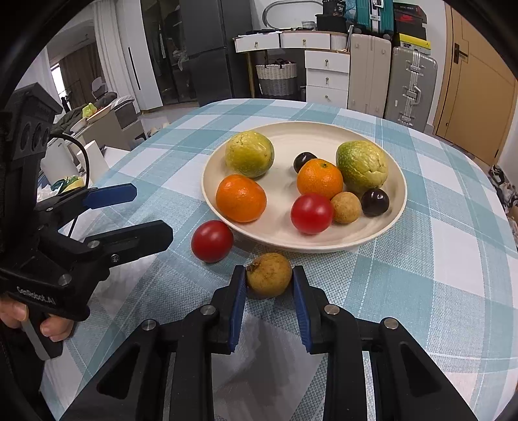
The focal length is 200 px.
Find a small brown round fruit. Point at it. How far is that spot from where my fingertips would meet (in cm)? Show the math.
Where the fingertips would meet: at (270, 279), depth ≈ 12.9 cm
Small brown round fruit: at (346, 203), depth ≈ 14.8 cm
Forward = object depth − fingertip depth = 14.8 − 12.9 = 1.9 cm
Right of the fingertips ≈ 6.0 cm
Down from the fingertips ≈ -5.3 cm
Total distance = √(forward² + right² + down²) = √(1.9² + 6.0² + (-5.3)²) = 8.2 cm
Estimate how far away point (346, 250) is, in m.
0.152
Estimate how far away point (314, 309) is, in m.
0.080
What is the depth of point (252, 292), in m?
0.122
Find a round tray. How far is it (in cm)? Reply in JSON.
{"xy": [292, 138], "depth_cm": 25.5}
